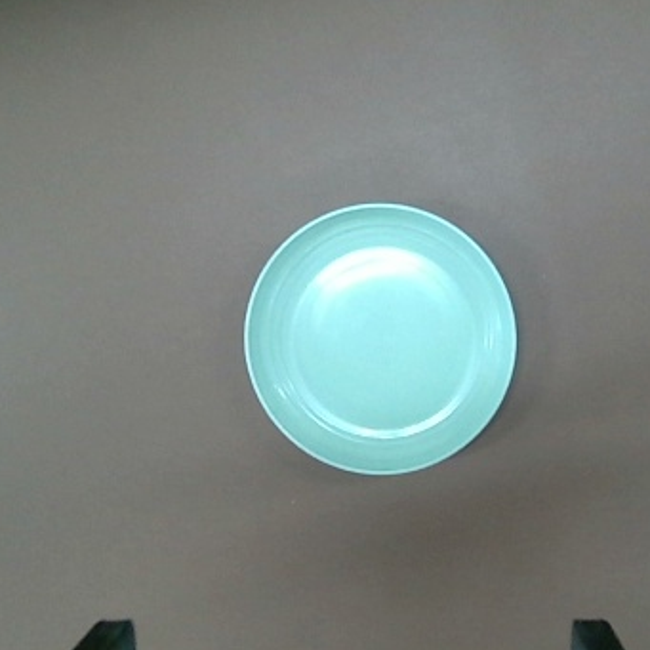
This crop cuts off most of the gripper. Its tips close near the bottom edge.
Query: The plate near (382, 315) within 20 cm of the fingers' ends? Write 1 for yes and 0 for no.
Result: 0
